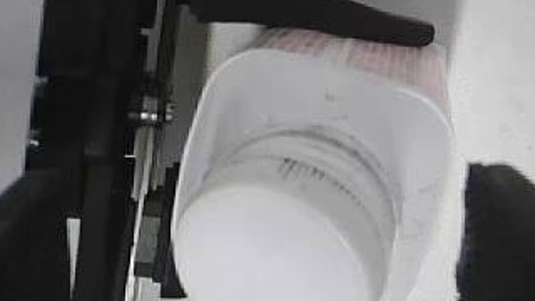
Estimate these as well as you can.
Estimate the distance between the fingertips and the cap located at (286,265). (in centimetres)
It's 2.6 centimetres.
